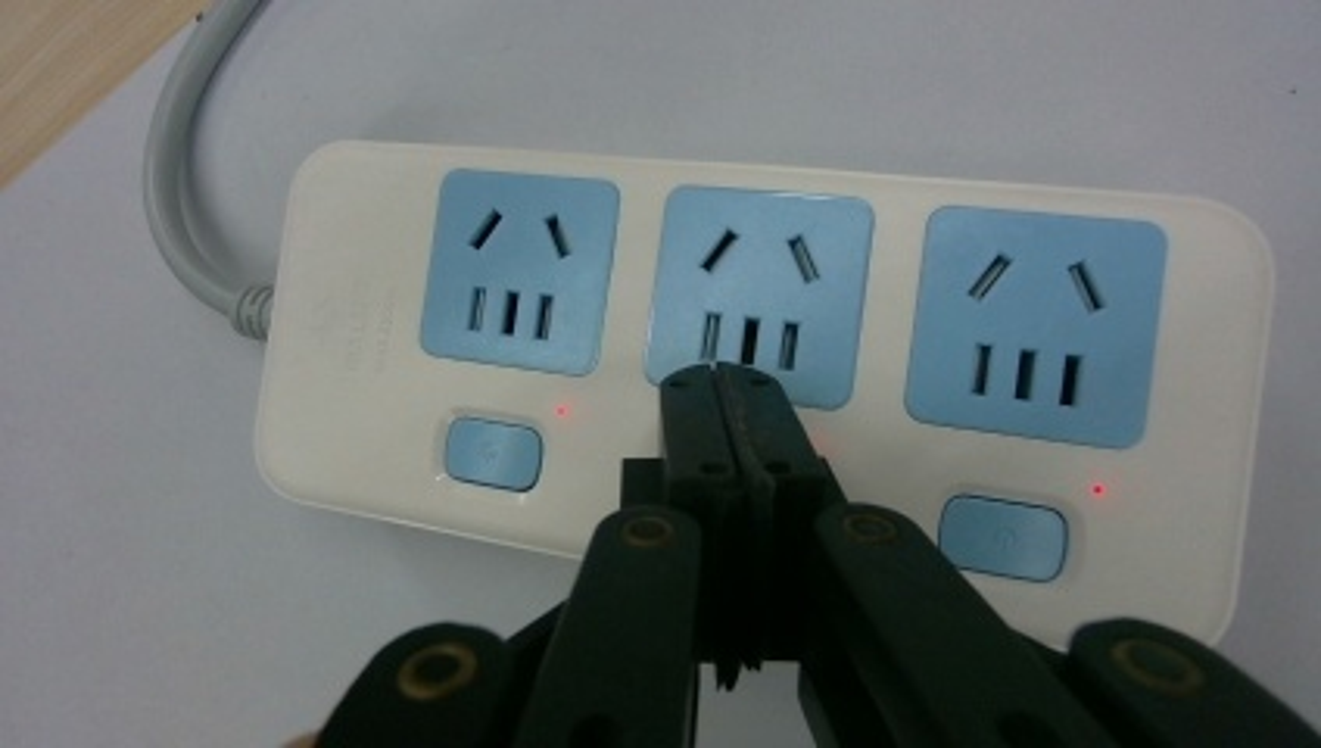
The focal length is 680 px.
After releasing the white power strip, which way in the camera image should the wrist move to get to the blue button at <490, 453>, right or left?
Left

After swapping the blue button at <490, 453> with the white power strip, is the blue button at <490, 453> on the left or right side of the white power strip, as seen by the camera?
Right

